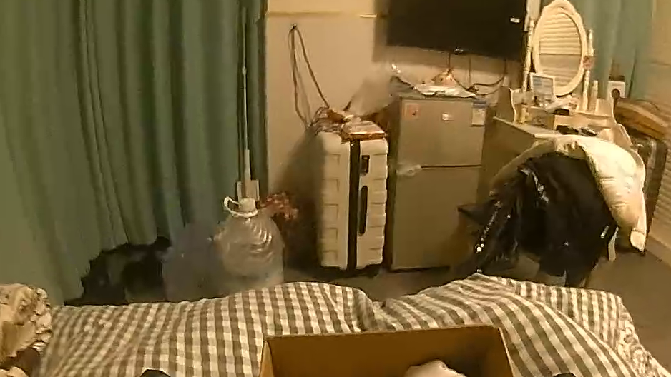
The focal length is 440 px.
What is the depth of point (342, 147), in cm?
170.4
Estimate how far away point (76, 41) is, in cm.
158.2
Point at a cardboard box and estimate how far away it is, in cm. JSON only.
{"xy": [353, 372], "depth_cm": 42.6}
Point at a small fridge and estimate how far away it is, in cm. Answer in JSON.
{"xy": [436, 133], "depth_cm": 181.4}
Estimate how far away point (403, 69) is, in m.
2.009
